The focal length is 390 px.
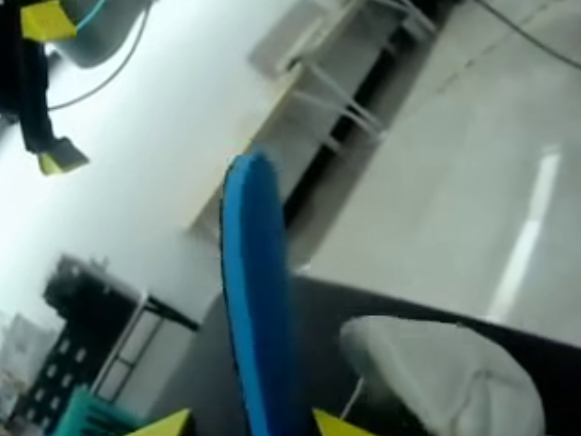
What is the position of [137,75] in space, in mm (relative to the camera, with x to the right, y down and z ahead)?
(-1212, -1206, 2850)

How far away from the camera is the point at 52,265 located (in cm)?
253.2

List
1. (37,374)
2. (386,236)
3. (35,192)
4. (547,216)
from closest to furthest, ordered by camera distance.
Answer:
(547,216) < (386,236) < (37,374) < (35,192)

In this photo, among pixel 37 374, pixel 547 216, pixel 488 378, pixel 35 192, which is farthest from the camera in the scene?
pixel 35 192

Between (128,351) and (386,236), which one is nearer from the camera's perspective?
(386,236)

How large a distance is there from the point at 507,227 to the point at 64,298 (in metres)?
2.539

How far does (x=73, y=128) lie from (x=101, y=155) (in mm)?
342

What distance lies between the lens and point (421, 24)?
124.64 inches

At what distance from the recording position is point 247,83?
315.1 cm

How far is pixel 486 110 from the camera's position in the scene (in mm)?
1819

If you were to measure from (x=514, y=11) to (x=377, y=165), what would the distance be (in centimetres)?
159.1

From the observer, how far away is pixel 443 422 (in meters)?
0.095

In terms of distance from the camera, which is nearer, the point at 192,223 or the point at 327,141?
the point at 192,223

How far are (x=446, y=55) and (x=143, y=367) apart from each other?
3460mm

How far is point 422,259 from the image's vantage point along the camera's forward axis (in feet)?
5.149

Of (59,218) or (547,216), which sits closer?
(547,216)

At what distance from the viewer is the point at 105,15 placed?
17.03 inches

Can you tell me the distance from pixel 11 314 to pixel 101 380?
39.57 inches

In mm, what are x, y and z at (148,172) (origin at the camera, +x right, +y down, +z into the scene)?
(-1081, -372, 2834)

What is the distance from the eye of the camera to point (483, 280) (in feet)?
3.952

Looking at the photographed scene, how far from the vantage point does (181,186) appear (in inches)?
114.65

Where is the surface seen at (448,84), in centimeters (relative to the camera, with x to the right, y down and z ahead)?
(108.0, -92.7, 237.5)

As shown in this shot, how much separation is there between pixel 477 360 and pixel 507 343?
0.103 m
